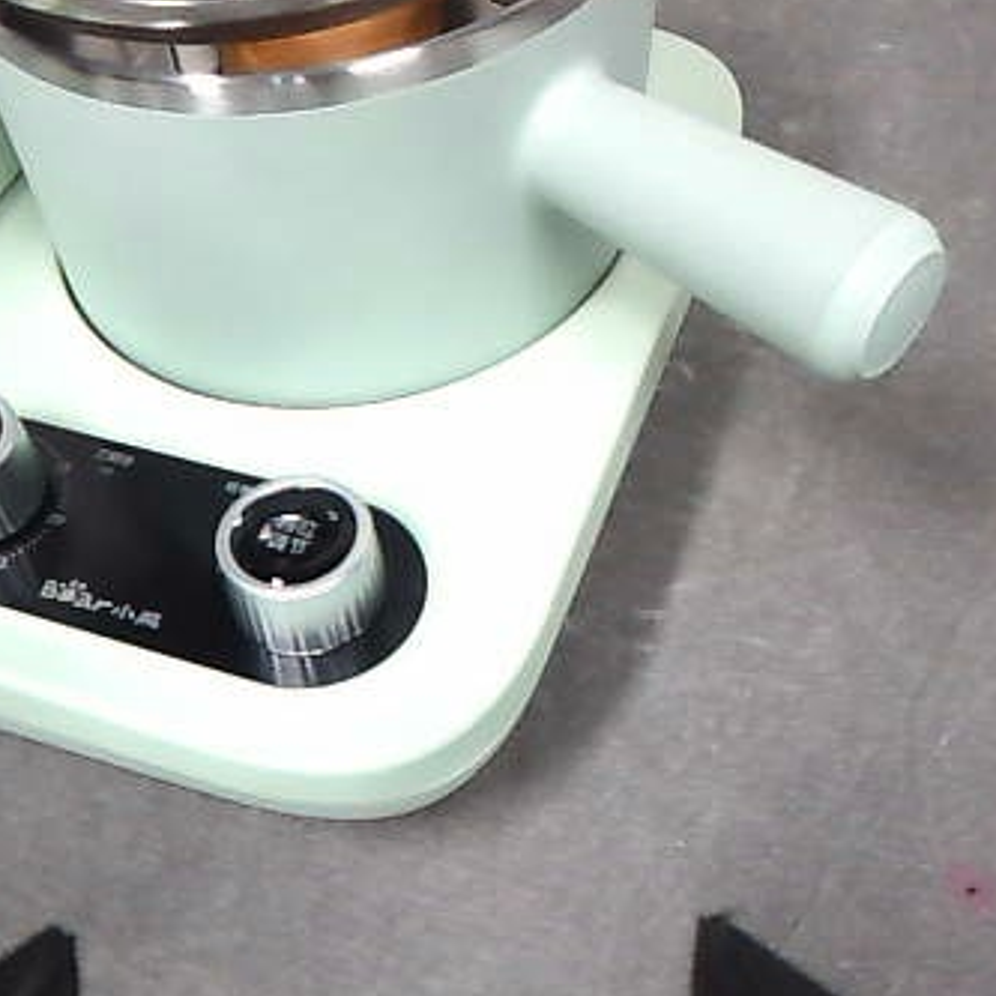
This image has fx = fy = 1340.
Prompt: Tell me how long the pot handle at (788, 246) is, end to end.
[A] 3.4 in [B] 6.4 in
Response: A

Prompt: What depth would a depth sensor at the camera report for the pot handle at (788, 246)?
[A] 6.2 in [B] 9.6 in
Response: B

